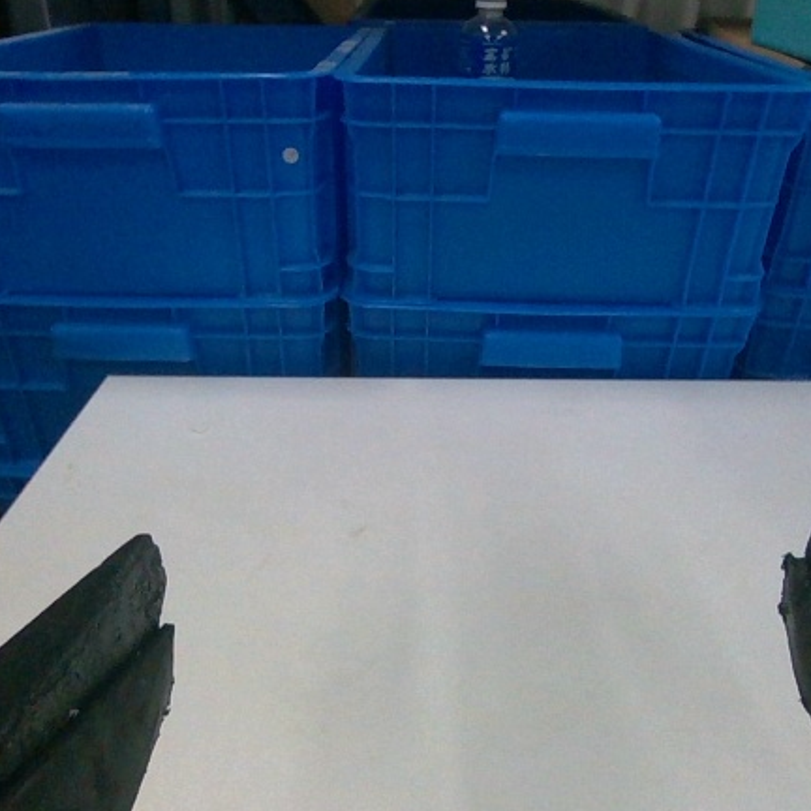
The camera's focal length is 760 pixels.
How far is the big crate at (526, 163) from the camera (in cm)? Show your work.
Physical size ≈ 29.6 cm
Edge pixels: (348, 160), (783, 168)
Apparent size = √((783 − 348)² + (168 − 160)²) = 435 px
Depth = focal length × physical size / apparent size = 760 × 29.6 / 435 = 51.7 cm
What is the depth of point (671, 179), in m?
0.515
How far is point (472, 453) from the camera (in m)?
0.494
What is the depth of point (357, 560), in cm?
40.8
